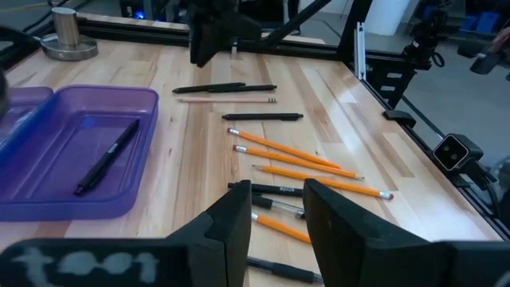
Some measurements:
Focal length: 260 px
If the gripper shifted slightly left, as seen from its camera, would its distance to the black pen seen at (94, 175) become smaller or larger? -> Smaller
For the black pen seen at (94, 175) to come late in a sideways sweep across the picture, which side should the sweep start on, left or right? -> Right
